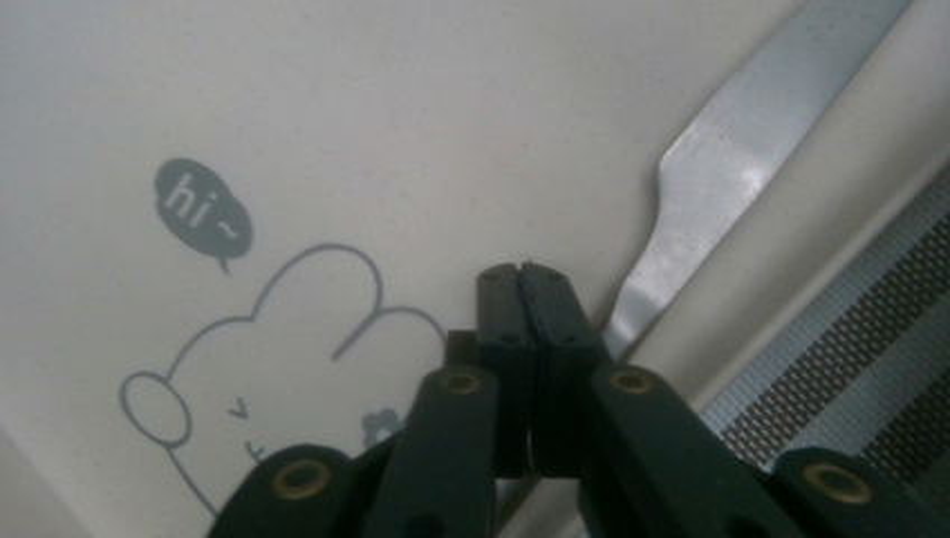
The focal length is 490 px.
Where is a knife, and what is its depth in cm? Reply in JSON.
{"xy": [738, 142], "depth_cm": 11.1}
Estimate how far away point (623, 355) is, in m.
0.110
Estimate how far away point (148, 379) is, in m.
0.124
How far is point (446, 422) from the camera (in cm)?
6.2
